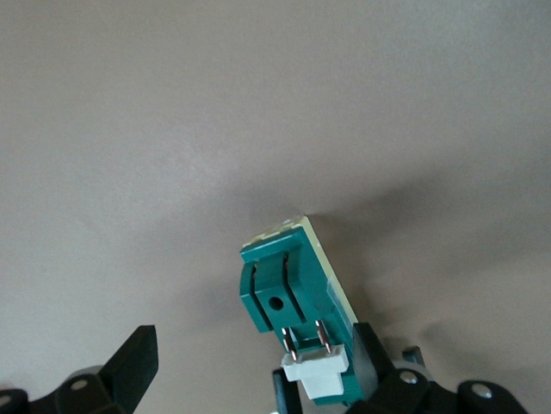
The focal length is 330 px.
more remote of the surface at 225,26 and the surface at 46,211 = the surface at 46,211
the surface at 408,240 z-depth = 199 mm
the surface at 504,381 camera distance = 208 mm
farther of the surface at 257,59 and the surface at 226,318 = the surface at 226,318
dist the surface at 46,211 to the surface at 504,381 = 366 mm
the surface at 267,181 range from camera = 215 mm
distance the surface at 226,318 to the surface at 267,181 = 118 mm
